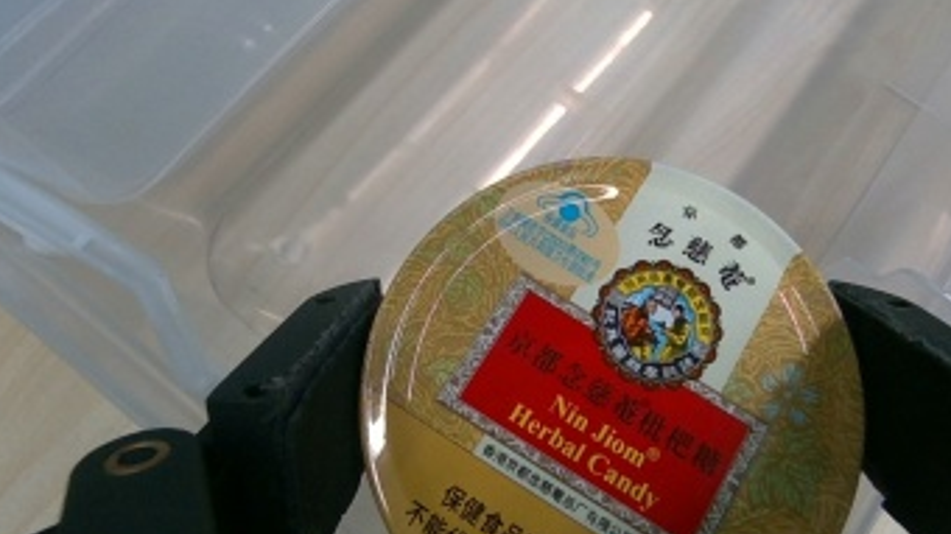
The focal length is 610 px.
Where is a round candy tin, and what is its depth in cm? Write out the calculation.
Pixel: (611, 384)
Edges: (365, 387), (857, 387)
Span in pixels = 857 − 365 = 492 px
True span ≈ 6.5 cm
Distance from the camera = focal length × true span ÷ span in pixels = 610 × 6.5 ÷ 492 = 8.1 cm
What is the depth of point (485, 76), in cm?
22.8
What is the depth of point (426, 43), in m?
0.231
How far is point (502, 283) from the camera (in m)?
0.081
